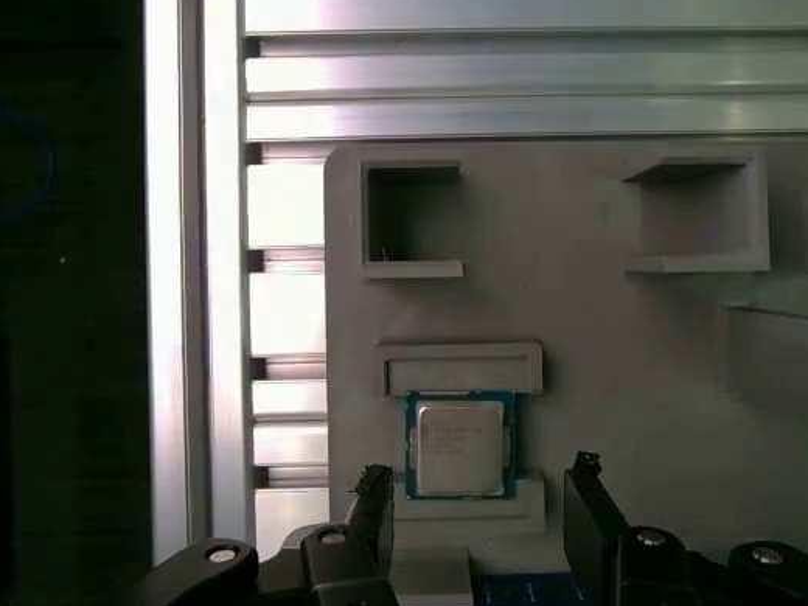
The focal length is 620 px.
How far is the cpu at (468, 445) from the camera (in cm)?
21.0
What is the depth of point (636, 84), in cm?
23.4
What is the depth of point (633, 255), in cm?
22.4
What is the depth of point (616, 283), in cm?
22.4
